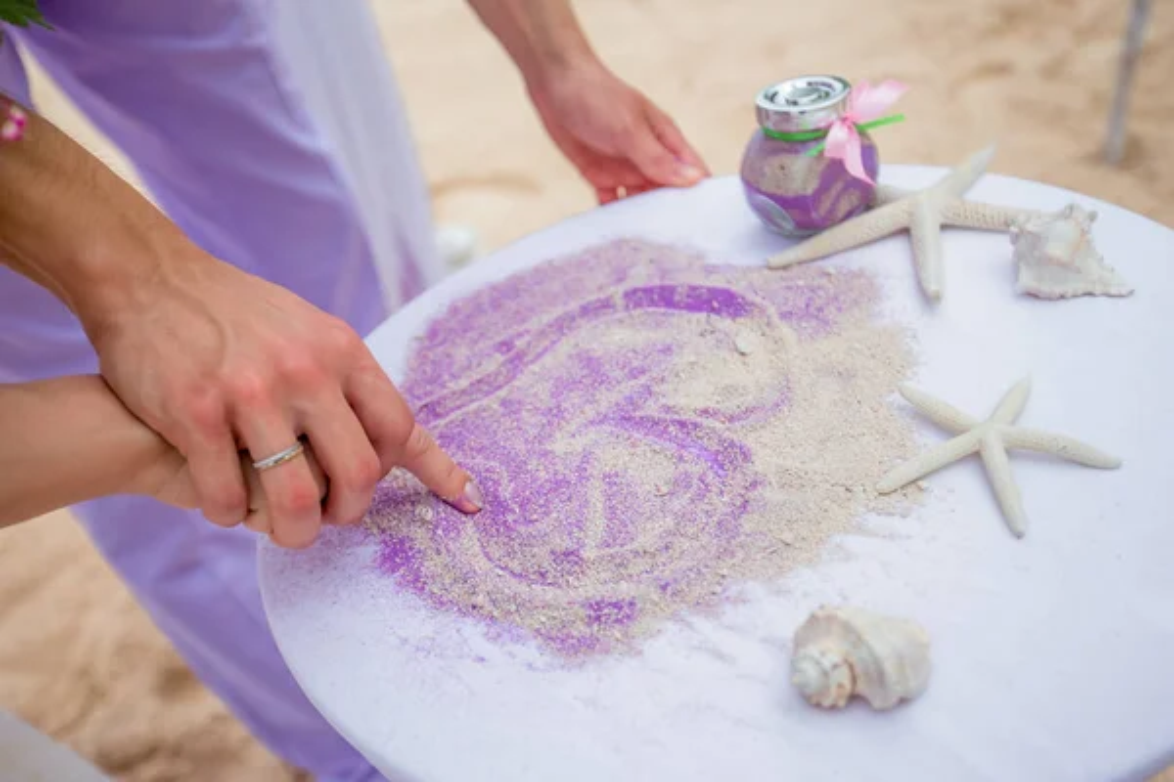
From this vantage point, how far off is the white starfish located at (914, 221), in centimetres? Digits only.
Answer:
90.6
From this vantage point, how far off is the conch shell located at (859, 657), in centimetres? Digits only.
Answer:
67.2
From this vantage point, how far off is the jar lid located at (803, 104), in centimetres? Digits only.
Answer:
88.2
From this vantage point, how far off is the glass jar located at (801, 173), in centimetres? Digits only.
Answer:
89.3
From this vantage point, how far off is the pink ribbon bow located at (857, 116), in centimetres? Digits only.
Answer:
88.9
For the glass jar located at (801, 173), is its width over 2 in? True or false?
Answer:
True
